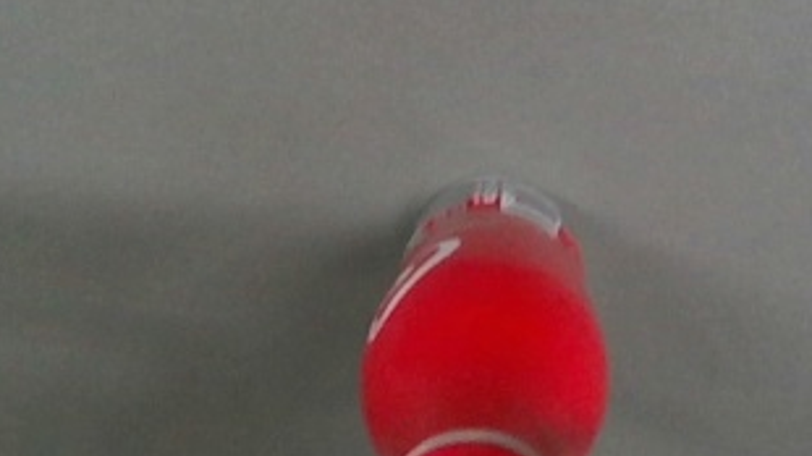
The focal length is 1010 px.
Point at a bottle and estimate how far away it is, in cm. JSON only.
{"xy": [480, 438], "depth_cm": 14.3}
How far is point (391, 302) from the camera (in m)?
0.21
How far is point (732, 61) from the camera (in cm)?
30.3
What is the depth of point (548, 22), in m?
0.30
